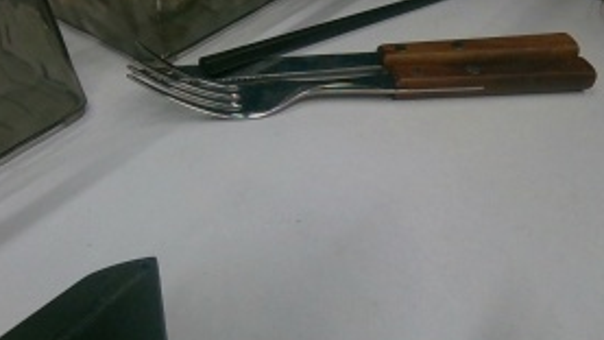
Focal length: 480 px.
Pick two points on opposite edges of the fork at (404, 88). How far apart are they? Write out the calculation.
Actual span ~ 19.2 cm
Edges: (160, 92), (592, 85)
Span in the image = sqrt((592 - 160)**2 + (92 - 85)**2) = 432 px
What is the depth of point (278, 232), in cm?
16.1
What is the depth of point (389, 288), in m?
0.151
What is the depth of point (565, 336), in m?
0.146
